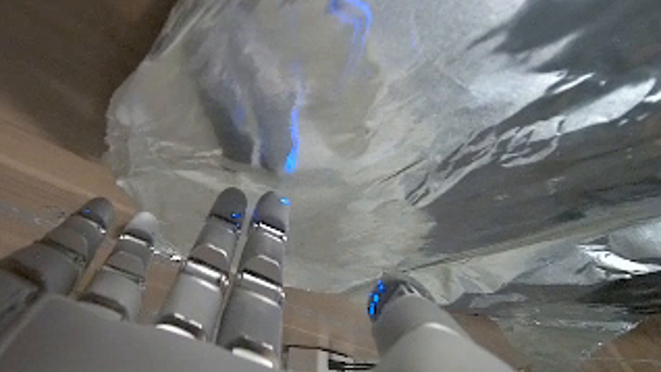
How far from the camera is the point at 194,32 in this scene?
11.6 centimetres

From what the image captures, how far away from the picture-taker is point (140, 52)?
12.8 cm

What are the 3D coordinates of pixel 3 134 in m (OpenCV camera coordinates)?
(-0.138, -0.022, 0.170)

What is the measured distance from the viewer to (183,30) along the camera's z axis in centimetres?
11.6

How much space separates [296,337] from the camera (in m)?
0.774

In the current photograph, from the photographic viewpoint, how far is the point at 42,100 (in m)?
0.149

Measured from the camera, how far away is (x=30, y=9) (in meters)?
0.111

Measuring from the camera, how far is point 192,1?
0.110 m

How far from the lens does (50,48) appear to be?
0.125m

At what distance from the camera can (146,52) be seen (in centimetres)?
12.7
